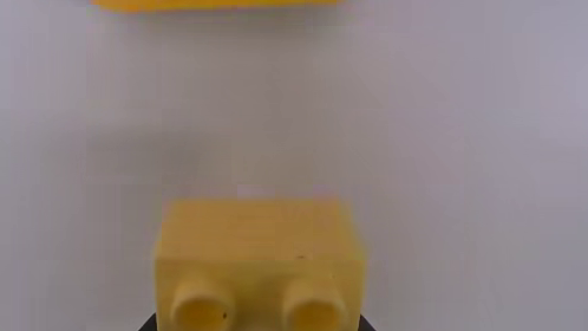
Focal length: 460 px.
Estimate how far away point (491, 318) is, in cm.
12.6
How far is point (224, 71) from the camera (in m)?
0.106
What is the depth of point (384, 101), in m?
0.108
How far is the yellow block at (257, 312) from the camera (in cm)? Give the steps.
True span: about 3.4 cm
Endpoints: (156, 312), (360, 312)
Span in pixels = 360 - 156 = 204 px
Distance from the camera = focal length * true span / span in pixels = 460 * 3.4 / 204 = 7.7 cm
